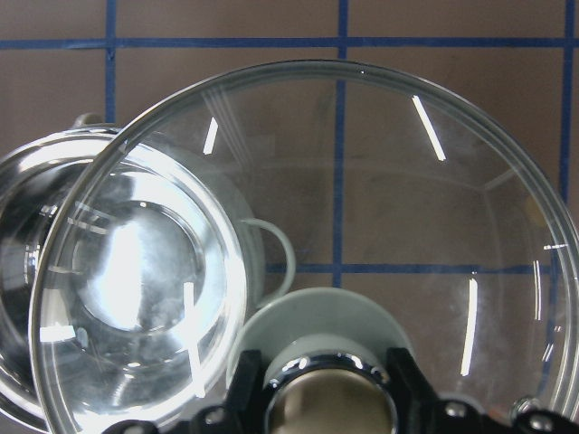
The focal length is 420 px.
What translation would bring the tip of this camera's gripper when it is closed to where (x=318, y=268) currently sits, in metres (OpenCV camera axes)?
(0.014, -0.003, 0.282)

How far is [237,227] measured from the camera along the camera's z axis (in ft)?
0.998

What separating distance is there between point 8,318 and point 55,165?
0.454ft

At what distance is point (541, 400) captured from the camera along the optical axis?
180 millimetres

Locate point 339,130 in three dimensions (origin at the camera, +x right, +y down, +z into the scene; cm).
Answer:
(4.2, -7.9, 39.6)

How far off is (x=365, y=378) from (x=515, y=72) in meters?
0.410

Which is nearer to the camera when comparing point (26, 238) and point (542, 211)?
point (542, 211)

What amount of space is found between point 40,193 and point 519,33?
0.469 metres

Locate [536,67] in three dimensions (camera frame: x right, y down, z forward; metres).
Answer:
(0.243, -0.149, 0.421)

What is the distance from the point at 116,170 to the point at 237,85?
2.45 inches

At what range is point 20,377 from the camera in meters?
0.339

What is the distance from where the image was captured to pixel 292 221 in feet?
1.310

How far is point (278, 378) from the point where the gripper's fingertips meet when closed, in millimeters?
43

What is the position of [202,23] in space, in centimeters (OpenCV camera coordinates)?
(-9.4, -19.4, 42.3)

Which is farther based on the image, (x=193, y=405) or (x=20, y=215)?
(x=20, y=215)

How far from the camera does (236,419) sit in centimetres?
10.8

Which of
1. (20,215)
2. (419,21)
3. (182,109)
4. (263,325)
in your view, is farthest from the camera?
(419,21)

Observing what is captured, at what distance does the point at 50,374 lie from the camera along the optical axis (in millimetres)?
179

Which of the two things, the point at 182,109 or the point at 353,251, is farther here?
the point at 353,251

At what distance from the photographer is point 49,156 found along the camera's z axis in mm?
315

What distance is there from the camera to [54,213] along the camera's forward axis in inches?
13.69

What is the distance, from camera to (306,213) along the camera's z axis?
0.406 meters

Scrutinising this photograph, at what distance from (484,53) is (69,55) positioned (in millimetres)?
422

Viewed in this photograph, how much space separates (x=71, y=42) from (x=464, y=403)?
1.554 feet

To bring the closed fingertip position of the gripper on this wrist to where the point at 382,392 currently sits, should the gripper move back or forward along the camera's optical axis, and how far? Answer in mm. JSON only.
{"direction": "back", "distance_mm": 39}

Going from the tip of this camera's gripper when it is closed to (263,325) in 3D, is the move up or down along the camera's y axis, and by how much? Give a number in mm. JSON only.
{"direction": "up", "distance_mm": 22}

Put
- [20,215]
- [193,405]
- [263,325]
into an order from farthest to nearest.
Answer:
[20,215] → [193,405] → [263,325]
